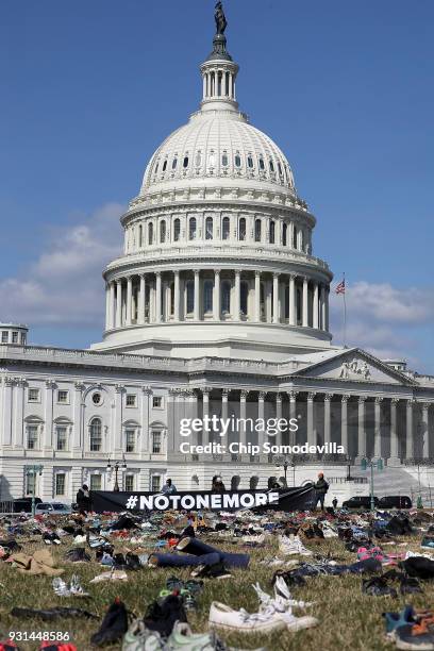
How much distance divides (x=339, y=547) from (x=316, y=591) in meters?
12.8

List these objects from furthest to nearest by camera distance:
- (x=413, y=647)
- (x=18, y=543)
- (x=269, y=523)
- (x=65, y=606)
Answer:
(x=269, y=523) > (x=18, y=543) > (x=65, y=606) > (x=413, y=647)

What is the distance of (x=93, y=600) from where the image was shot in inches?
880

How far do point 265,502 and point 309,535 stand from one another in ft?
57.4

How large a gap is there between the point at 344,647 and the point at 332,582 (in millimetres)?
7356

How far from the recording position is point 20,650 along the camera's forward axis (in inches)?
687

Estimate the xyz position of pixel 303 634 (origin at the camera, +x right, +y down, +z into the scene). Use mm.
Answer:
(1297, 4623, 18453)

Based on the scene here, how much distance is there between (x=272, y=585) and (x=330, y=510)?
1368 inches

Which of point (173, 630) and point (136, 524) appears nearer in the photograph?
point (173, 630)

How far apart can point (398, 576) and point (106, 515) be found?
31.1 meters

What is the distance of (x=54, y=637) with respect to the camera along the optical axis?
59.9 feet

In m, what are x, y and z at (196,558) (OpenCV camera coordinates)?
(-0.46, 5.18, 27.34)

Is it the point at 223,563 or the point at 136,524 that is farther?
the point at 136,524

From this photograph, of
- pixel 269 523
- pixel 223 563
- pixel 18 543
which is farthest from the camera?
pixel 269 523

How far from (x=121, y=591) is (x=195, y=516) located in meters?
25.8

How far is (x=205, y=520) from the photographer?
49.7 m

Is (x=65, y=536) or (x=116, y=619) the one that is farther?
(x=65, y=536)

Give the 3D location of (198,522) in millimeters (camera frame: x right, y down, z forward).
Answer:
(-681, 7214, 45094)

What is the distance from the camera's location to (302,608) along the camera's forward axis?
2066 cm

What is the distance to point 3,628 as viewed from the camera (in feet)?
63.0

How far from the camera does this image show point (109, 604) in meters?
21.8

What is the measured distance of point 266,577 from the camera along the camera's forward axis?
1033 inches

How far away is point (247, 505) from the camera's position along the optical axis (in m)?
55.4
